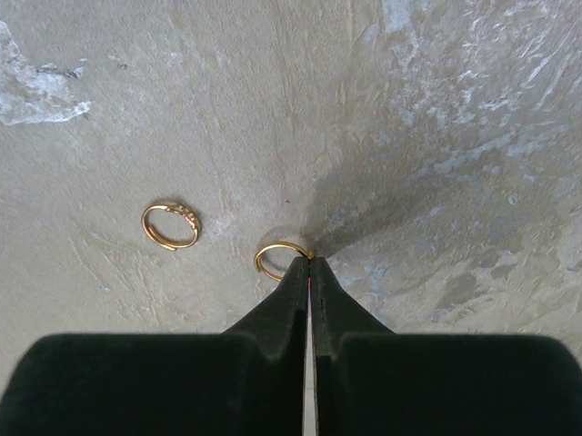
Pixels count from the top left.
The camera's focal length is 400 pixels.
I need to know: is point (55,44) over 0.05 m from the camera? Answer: yes
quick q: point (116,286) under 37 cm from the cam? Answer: yes
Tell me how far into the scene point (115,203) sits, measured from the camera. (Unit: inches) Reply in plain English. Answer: From where the picture was taken, point (115,203) is about 5.9 in away.
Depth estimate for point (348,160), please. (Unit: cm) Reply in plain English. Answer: The camera sees point (348,160) at a depth of 13.0 cm.
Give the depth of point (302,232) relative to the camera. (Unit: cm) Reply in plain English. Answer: Relative to the camera, point (302,232) sits at a depth of 14.9 cm.
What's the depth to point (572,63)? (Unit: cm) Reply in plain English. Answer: In camera coordinates, point (572,63) has a depth of 10.6 cm.
